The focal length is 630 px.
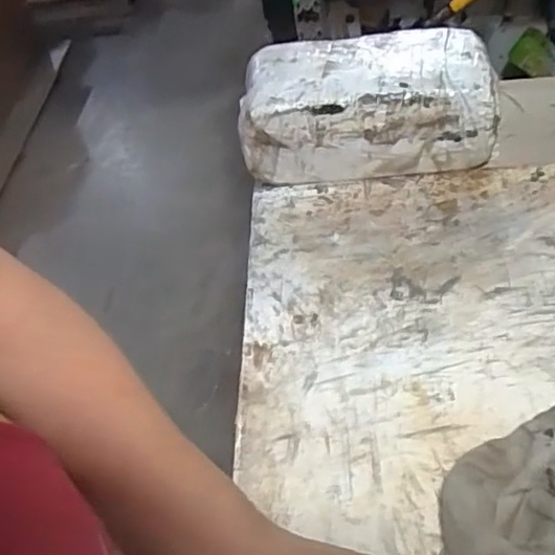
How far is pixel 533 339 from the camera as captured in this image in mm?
477

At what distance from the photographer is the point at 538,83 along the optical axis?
2.368 feet

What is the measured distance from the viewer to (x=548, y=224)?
0.555 meters

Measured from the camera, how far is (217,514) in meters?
0.317

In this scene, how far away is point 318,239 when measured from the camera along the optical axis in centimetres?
58.7

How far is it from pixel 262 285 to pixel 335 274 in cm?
6.5

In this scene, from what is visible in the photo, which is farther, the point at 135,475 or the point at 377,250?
the point at 377,250

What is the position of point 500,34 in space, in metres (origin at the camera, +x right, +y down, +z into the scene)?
(0.573, -0.627, 1.535)

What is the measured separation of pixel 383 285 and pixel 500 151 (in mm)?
239

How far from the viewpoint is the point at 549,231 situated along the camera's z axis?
0.548m

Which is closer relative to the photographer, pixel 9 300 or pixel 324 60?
pixel 9 300

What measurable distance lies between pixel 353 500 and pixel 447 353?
0.450 feet

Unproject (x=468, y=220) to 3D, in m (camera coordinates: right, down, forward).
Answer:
(0.183, -0.054, 0.576)

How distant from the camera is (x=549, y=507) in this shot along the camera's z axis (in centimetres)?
36.2

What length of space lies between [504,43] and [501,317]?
131.6 centimetres

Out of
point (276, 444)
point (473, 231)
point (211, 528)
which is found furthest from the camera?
point (473, 231)

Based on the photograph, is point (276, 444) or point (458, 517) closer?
point (458, 517)

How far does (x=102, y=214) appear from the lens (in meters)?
2.304

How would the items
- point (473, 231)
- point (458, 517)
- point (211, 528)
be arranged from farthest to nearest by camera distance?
point (473, 231), point (458, 517), point (211, 528)

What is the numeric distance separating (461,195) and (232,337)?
1245 mm

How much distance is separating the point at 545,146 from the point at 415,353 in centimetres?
31.4

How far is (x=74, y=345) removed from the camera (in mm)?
342

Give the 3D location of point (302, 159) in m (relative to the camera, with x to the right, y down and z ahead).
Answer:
(0.027, -0.116, 0.619)
